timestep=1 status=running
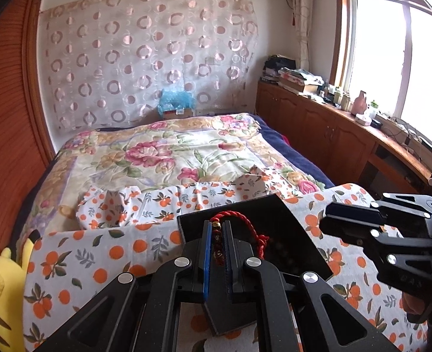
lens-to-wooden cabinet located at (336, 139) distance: 117 cm
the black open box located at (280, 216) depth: 21 cm
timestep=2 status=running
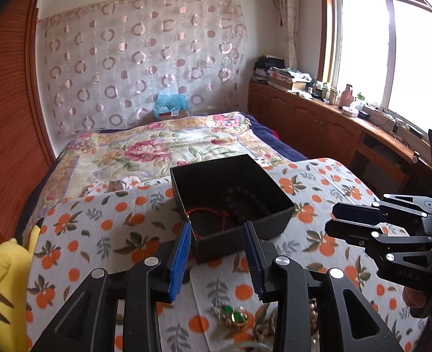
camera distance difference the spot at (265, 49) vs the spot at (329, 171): 146 cm
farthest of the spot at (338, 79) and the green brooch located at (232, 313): the spot at (338, 79)
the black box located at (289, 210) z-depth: 20 cm
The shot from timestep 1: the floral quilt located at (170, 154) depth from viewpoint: 93 cm
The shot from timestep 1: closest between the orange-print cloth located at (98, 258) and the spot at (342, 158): the orange-print cloth located at (98, 258)
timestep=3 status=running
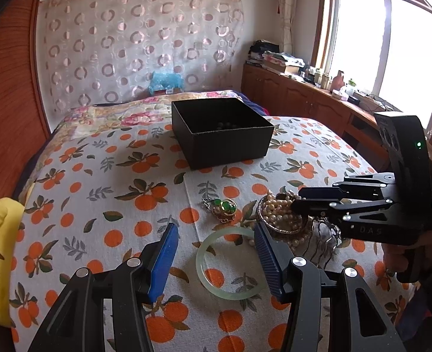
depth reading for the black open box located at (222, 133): 23 cm
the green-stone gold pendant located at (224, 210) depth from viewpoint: 19 cm
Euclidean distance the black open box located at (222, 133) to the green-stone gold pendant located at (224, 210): 10 cm
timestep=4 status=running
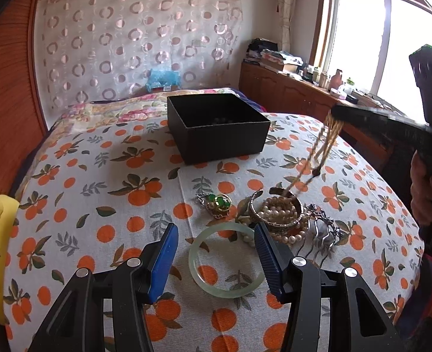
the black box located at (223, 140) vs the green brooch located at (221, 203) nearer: the green brooch
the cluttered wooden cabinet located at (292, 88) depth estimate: 145 cm
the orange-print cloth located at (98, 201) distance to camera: 18 cm
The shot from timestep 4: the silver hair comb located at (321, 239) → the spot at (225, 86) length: 228 cm
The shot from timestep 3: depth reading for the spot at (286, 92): 155 cm
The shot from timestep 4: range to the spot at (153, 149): 26 cm
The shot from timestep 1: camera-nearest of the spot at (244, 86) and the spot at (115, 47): the spot at (115, 47)
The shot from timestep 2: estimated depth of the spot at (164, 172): 82 cm
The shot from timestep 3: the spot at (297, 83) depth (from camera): 138 cm
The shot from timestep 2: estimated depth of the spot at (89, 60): 122 cm
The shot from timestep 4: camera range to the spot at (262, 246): 10 cm
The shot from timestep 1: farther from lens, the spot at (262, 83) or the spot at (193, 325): the spot at (262, 83)
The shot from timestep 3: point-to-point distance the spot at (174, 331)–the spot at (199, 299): 4 cm
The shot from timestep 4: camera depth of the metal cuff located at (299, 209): 18 cm
